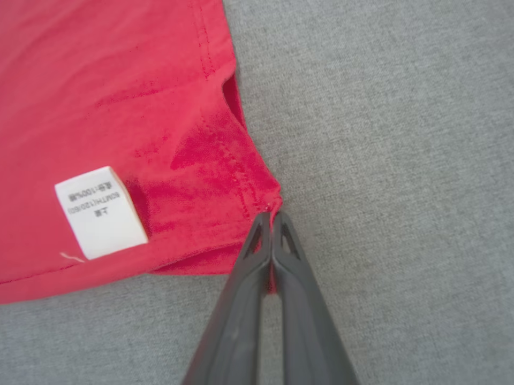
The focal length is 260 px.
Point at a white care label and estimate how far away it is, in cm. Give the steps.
Position in the image: (94, 198)
Edge pixels: (83, 173), (116, 251)
Span in the image = √((116 - 83)² + (251 - 173)²) = 85 px
Physical span ≈ 3.2 cm
Distance from the camera = focal length × physical span / span in the image = 260 × 3.2 / 85 = 9.8 cm
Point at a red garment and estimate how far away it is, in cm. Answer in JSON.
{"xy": [82, 81], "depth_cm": 12.7}
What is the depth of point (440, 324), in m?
0.097
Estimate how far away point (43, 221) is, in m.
0.115
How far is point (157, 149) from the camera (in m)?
0.114
